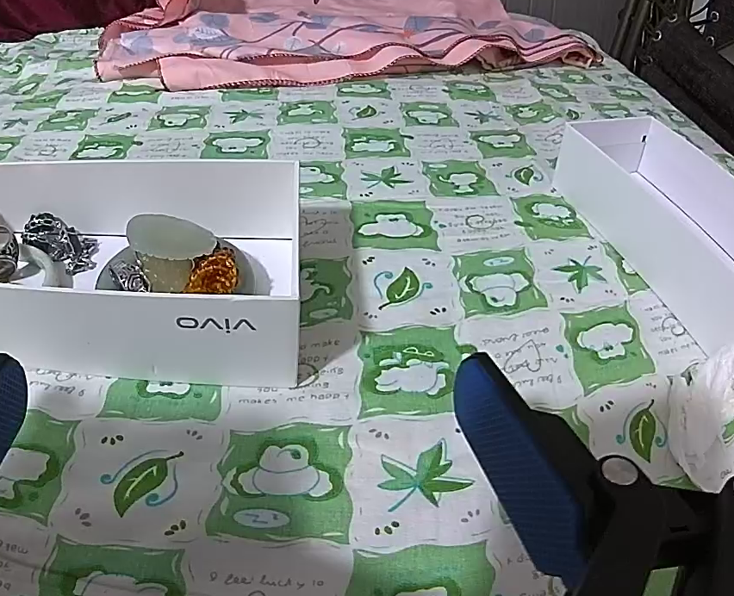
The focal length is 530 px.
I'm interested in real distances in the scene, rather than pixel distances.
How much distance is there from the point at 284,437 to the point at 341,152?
0.21 meters

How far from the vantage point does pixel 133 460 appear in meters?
0.16

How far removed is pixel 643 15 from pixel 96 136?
74.0 centimetres

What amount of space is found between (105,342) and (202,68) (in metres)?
0.30

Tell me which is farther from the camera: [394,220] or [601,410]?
[394,220]

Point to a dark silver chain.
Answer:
(59, 240)

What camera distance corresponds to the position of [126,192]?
0.23 meters

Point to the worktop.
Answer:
[245,512]

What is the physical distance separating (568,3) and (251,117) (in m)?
0.67

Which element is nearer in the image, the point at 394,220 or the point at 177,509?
the point at 177,509

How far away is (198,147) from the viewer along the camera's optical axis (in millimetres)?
325

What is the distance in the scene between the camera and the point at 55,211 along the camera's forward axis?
233mm

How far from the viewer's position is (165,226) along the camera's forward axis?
21.0cm

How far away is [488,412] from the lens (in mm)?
100

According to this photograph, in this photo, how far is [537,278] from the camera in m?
0.25

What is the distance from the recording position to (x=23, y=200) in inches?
8.94

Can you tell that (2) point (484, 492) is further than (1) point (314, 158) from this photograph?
No

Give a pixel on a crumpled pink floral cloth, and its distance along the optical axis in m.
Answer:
(331, 38), 0.453 m

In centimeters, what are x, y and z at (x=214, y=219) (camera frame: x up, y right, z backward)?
(3.8, -7.3, -24.5)

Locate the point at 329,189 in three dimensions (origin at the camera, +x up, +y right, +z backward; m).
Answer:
(0.061, -0.021, -0.296)
